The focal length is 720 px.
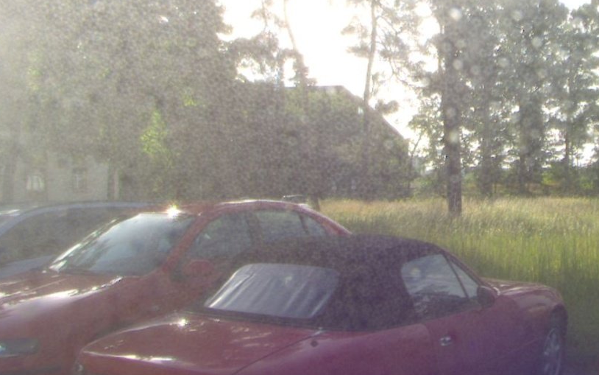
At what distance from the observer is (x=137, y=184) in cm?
2906

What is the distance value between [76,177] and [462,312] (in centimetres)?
6858

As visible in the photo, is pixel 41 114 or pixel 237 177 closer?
pixel 237 177

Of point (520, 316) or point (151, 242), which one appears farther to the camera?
point (151, 242)

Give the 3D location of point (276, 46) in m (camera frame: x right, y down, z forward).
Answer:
(-0.47, -2.92, 15.82)

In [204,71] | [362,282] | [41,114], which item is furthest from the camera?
[41,114]

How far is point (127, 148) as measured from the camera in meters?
29.0

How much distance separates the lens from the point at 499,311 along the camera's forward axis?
4347mm

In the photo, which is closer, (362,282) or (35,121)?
(362,282)

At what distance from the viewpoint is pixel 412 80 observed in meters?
55.4

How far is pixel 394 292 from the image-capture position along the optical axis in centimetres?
376

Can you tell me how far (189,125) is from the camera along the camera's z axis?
16.3 m

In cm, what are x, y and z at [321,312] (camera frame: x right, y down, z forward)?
(16, 84, 507)

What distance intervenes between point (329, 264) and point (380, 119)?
2161 inches

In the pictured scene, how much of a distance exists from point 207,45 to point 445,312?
40.2ft

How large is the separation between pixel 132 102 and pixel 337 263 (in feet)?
34.2

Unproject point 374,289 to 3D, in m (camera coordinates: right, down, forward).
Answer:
(0.40, 0.51, 3.73)

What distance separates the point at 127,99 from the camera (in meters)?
13.6

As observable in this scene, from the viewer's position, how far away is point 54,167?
223 ft

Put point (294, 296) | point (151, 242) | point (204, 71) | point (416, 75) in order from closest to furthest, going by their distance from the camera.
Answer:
point (294, 296) < point (151, 242) < point (204, 71) < point (416, 75)

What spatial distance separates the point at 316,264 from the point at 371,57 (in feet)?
174

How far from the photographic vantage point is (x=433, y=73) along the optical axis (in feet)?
183

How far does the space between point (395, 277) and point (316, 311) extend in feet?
3.08
